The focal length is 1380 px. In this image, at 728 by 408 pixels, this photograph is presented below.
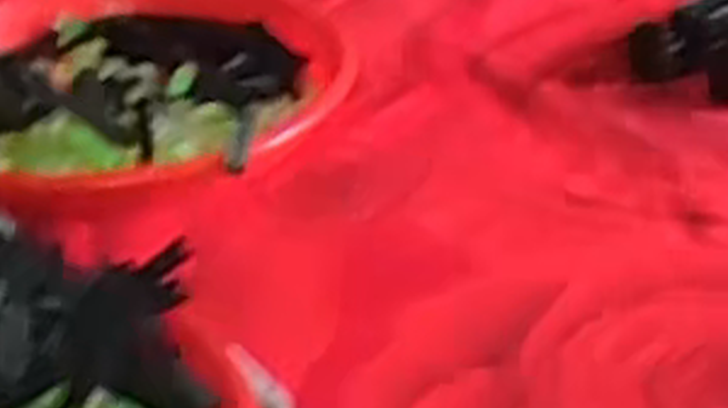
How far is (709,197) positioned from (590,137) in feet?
0.256

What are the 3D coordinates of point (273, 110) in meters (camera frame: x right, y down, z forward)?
(-0.046, -0.047, 0.693)

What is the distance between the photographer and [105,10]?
32.11 inches

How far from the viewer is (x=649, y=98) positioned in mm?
745

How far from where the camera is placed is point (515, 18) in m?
0.849

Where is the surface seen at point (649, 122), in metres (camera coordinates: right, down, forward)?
(0.147, -0.042, 0.720)

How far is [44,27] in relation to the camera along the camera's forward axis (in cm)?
81.6

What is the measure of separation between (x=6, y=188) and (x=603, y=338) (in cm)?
27.8

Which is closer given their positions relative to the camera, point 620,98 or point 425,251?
point 425,251

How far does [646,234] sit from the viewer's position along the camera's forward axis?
0.625m

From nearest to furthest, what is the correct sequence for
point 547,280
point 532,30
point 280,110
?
point 547,280, point 280,110, point 532,30

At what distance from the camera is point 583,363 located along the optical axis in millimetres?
551

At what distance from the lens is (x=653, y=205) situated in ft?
2.118

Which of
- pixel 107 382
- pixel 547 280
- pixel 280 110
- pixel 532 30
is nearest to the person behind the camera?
pixel 107 382

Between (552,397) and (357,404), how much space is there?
75 millimetres

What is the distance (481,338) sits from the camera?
567 mm

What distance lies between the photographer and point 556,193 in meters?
0.672

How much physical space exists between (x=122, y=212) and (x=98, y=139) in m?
0.041

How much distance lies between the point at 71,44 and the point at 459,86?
23.1 cm

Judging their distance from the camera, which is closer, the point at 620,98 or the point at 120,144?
the point at 120,144

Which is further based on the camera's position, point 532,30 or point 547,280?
point 532,30

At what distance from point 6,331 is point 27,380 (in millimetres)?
19

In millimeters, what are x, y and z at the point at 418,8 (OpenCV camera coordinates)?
(33, -117, 832)
